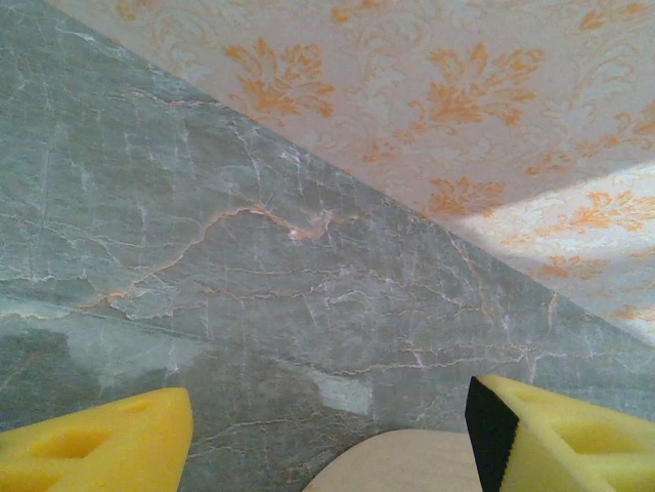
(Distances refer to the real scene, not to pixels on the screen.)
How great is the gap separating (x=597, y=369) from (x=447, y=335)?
0.761ft

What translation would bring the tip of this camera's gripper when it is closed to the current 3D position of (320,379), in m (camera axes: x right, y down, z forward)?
(-0.002, 0.036, 0.120)

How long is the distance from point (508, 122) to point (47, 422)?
0.697ft

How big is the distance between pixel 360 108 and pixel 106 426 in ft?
0.590

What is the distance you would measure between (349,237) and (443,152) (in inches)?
2.89

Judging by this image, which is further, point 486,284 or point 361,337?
point 486,284

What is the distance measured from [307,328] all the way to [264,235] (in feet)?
0.180

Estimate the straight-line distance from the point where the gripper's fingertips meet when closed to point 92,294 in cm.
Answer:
11.6

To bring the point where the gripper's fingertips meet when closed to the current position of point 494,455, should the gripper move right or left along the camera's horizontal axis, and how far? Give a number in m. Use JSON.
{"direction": "right", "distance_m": 0.033}

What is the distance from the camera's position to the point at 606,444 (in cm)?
6.7

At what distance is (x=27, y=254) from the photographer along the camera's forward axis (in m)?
0.151

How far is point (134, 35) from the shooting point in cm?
18.4

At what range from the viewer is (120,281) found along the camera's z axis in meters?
0.168

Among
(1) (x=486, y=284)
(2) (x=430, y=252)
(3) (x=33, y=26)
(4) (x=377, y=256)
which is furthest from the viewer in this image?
(1) (x=486, y=284)

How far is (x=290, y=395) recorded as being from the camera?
0.201 m

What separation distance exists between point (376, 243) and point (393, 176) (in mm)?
44

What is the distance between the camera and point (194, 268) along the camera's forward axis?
188 millimetres

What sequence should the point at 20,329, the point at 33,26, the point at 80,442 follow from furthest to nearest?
1. the point at 33,26
2. the point at 20,329
3. the point at 80,442

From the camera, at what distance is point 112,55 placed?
0.187m

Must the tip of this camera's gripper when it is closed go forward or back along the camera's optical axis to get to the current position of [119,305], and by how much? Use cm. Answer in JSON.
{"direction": "forward", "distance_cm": 7.2}

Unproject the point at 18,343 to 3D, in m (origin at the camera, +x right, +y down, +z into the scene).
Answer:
(-0.110, 0.035, 0.144)

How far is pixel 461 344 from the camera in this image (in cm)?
28.7

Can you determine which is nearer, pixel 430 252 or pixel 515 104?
pixel 515 104

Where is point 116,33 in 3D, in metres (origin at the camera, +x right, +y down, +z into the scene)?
(-0.096, -0.099, 0.185)

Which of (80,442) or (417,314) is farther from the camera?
(417,314)

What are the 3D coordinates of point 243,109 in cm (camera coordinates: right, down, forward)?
(-4.3, -7.5, 21.9)

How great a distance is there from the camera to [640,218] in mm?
257
